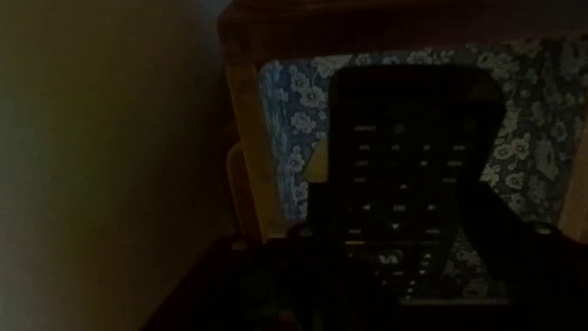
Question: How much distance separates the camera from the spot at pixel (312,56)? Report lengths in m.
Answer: roughly 0.175 meters

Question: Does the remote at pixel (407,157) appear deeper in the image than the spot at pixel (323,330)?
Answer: yes

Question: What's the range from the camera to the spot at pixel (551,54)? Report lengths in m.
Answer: roughly 0.209 meters

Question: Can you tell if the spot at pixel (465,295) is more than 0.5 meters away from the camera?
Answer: no

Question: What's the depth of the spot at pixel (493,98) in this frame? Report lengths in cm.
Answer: roughly 12.0 centimeters

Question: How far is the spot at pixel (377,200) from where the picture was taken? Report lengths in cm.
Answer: roughly 14.8 centimeters

